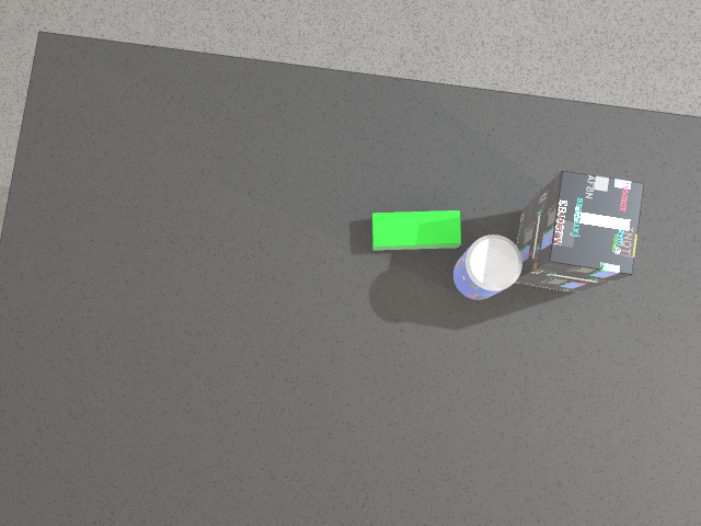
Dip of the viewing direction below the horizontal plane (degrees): 84°
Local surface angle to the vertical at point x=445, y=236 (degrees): 90°
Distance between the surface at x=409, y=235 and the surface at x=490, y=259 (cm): 12.7 cm
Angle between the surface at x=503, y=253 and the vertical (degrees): 90°
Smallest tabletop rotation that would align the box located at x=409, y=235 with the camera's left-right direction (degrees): 2°
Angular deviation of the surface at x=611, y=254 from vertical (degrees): 90°
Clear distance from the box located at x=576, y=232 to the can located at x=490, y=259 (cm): 1.0 cm
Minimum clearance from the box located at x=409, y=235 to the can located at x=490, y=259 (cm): 1.0 cm
